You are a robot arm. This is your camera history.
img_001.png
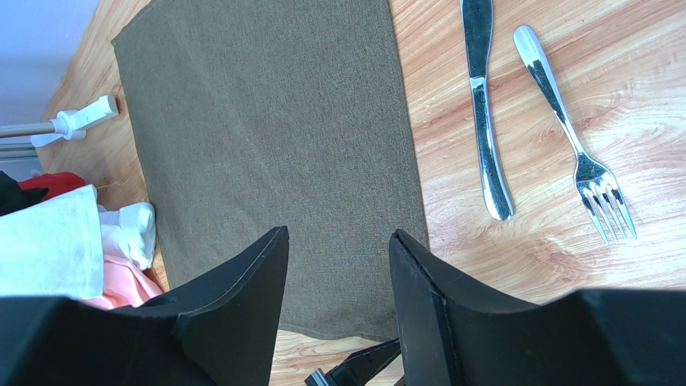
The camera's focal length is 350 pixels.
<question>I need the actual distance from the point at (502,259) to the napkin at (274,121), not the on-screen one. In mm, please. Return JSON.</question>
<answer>{"value_mm": 277}</answer>
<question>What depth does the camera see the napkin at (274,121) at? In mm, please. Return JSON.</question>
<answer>{"value_mm": 400}</answer>
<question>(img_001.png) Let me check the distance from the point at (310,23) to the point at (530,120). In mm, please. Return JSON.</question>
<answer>{"value_mm": 229}</answer>
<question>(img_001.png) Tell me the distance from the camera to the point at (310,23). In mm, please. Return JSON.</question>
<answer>{"value_mm": 352}</answer>
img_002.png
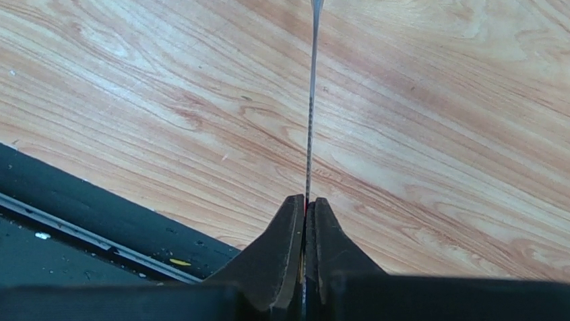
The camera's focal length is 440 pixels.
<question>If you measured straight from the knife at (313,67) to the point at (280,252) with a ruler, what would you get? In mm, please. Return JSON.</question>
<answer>{"value_mm": 149}</answer>
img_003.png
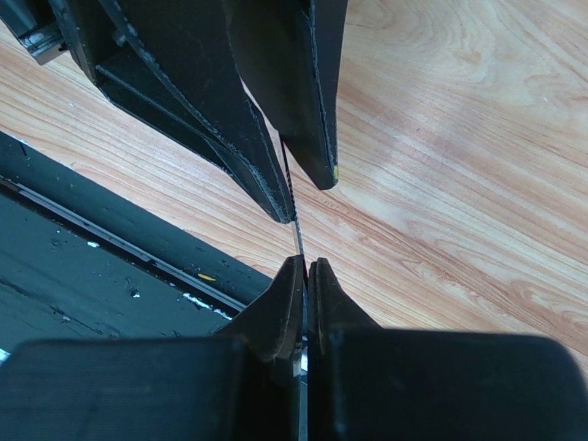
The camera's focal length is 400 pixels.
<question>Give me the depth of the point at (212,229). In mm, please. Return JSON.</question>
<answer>{"value_mm": 255}</answer>
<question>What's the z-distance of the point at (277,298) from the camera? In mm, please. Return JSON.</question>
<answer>{"value_mm": 101}</answer>
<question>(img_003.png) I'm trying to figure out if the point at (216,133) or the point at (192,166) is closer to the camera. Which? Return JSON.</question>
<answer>{"value": "point at (216,133)"}</answer>
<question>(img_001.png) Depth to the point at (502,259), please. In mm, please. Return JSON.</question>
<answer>{"value_mm": 289}</answer>
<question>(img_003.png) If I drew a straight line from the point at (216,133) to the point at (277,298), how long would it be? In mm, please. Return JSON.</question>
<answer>{"value_mm": 45}</answer>
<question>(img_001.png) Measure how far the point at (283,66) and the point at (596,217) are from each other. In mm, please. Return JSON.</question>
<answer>{"value_mm": 321}</answer>
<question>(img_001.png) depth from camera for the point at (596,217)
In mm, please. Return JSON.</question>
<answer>{"value_mm": 246}</answer>
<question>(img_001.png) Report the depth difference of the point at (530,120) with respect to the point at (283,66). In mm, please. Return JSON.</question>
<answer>{"value_mm": -119}</answer>
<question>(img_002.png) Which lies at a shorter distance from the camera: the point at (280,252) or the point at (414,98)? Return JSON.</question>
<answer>{"value": "point at (280,252)"}</answer>
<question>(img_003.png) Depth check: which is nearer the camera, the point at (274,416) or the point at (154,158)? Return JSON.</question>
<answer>{"value": "point at (274,416)"}</answer>
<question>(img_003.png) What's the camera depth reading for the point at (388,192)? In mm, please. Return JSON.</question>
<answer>{"value_mm": 233}</answer>
